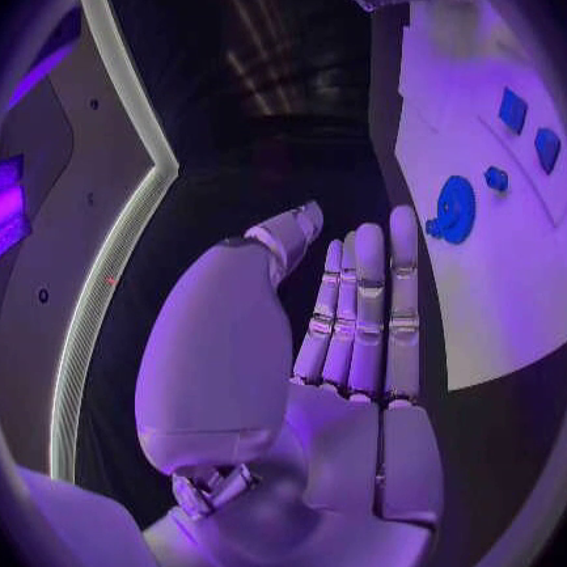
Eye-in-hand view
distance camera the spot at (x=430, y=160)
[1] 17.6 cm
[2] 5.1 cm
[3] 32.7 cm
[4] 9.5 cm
[1]
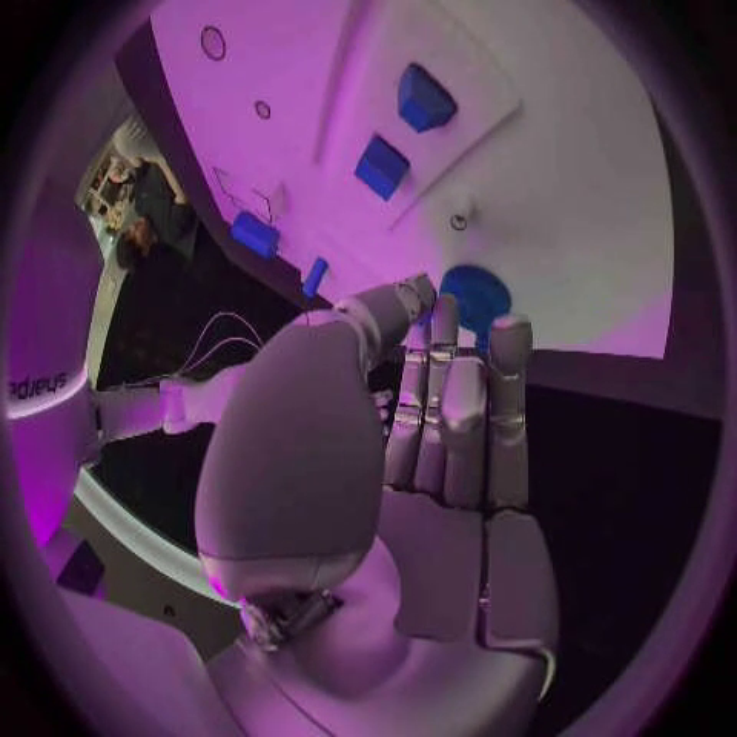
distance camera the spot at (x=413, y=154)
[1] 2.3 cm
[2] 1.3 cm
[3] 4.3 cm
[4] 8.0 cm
[4]
